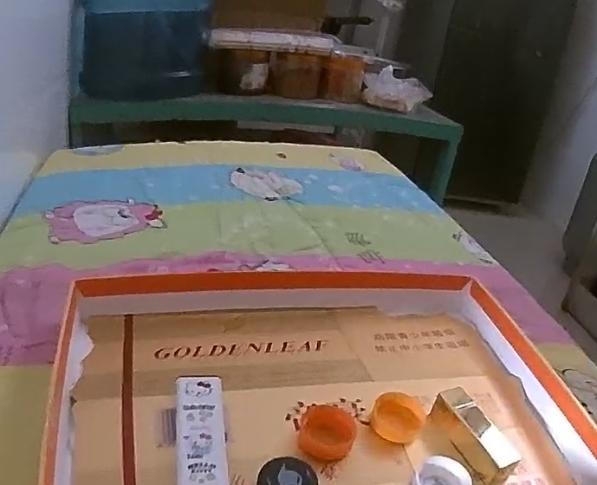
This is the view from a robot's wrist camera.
1. Point (x=412, y=233) is how far from the camera?
Maybe 559 mm.
2. Point (x=7, y=256) is how far from the camera?
Maybe 423 mm.
3. Point (x=593, y=281) is how far from the camera?
Maybe 1517 mm.
4. Point (x=552, y=272) is how far from the camera?
Maybe 1841 mm.
